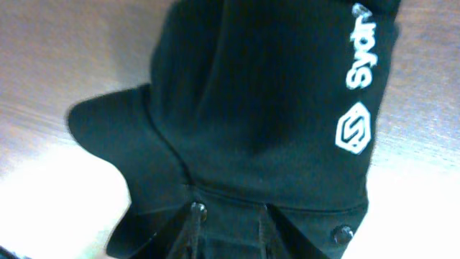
With respect to the fingers, the black fabric at <214, 137> is located on the left.
